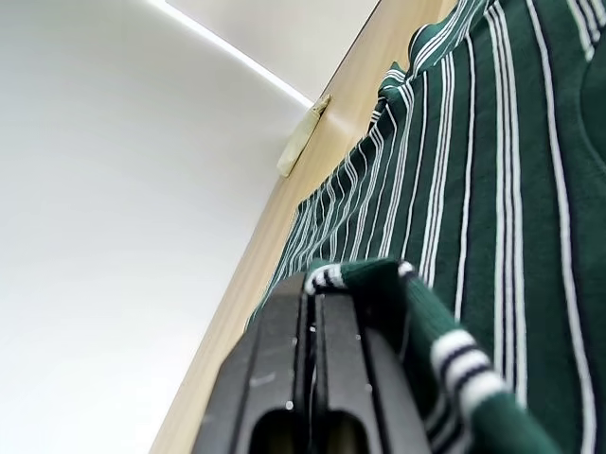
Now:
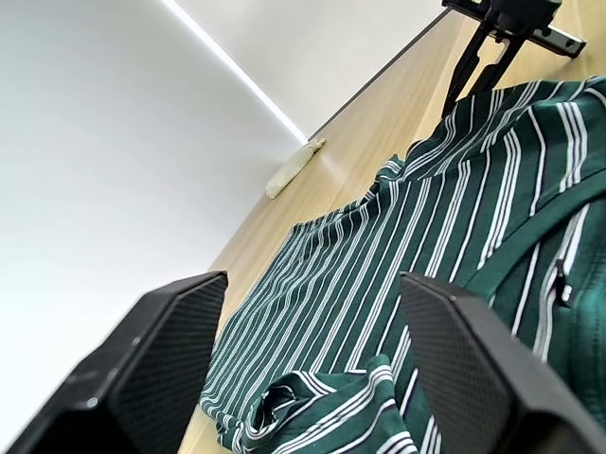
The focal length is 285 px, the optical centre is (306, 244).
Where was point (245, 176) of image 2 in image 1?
[256, 161]
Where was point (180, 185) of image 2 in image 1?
[191, 187]
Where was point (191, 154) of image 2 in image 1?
[196, 151]
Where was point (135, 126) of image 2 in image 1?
[133, 134]
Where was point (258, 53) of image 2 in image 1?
[243, 21]
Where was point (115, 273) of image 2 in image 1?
[146, 290]
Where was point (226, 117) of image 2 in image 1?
[224, 102]
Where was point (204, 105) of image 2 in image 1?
[197, 95]
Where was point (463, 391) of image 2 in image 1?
on the gripper
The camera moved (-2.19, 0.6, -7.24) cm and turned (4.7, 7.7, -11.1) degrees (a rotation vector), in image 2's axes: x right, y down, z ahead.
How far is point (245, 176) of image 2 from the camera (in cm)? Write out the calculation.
Same point in image 1: (256, 161)
Lens distortion: small
Corrected for the turn = (256, 161) rotated by (-4.7, -7.7, 11.1) degrees = (232, 172)
Parallax in x = 232 - 245 = -13 px
Pixels from centre = 232 - 306 = -74 px
Depth = (focal length × move right - pixels from centre × move ahead) / parallax = (285 × (-2.19) - (-74) × (-7.24)) / (-13) = (-624.15 - 535.76) / (-13) = -1159.91 / (-13) = 89.2 cm
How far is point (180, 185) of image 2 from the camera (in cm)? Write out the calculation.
Same point in image 1: (191, 187)
Lens distortion: small
Corrected for the turn = (191, 187) rotated by (-4.7, -7.7, 11.1) degrees = (158, 182)
Parallax in x = 158 - 180 = -22 px
Pixels from centre = 158 - 306 = -148 px
Depth = (focal length × move right - pixels from centre × move ahead) / parallax = (285 × (-2.19) - (-148) × (-7.24)) / (-22) = (-624.15 - 1071.52) / (-22) = -1695.67 / (-22) = 77.1 cm
